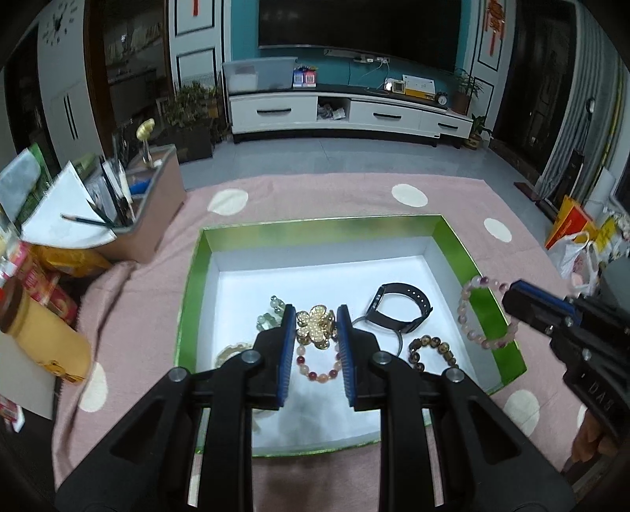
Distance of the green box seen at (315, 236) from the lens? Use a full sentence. The green box seen at (315, 236) sits 259 millimetres from the camera.
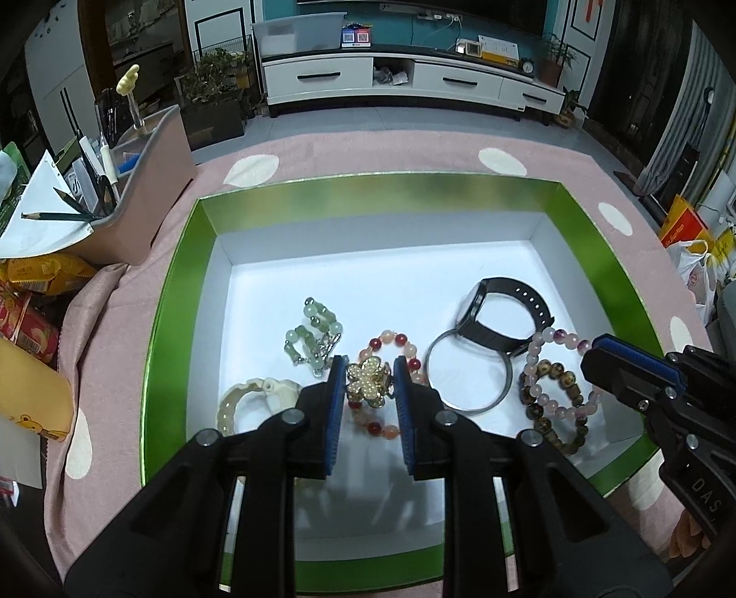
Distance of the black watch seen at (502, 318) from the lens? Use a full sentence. The black watch seen at (502, 318) sits 192 millimetres from the camera.
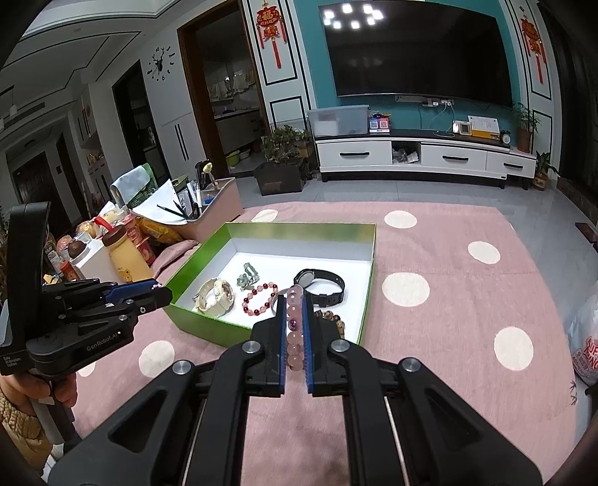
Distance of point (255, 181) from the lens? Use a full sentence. Point (255, 181) sits 2332 millimetres from the camera.
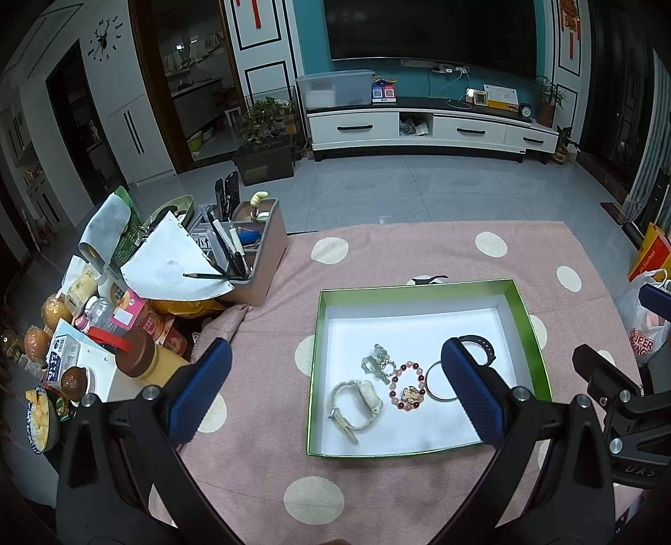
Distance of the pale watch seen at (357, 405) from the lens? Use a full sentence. The pale watch seen at (357, 405) sits 290 millimetres from the camera.
